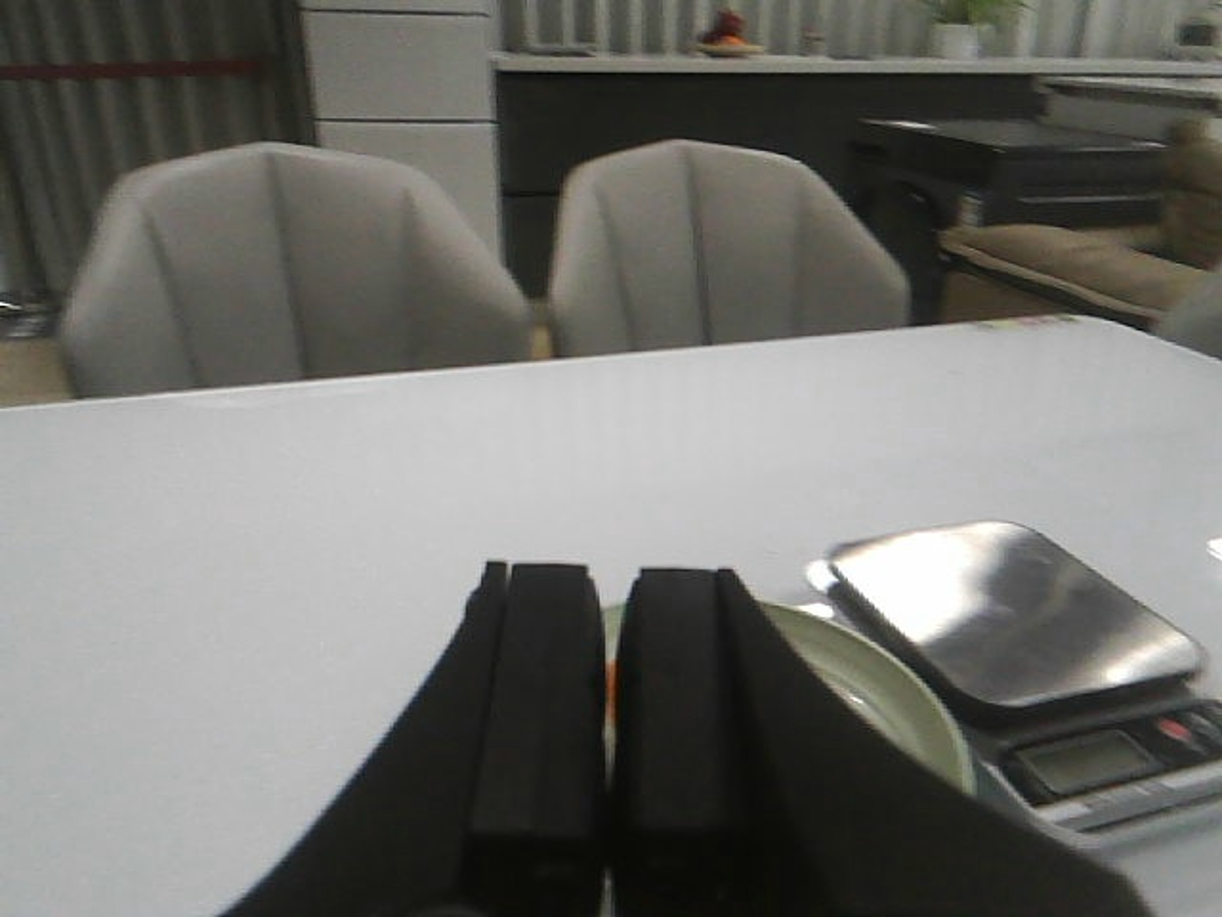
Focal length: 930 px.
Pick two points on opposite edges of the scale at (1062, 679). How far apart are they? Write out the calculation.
True size ≈ 18.9 cm
Opposite edges: (932, 529), (1177, 806)
Size in pixels = √((1177 - 932)² + (806 - 529)²) = 370 px
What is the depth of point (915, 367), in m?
0.91
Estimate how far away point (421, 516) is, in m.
0.62
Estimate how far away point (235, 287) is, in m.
1.06
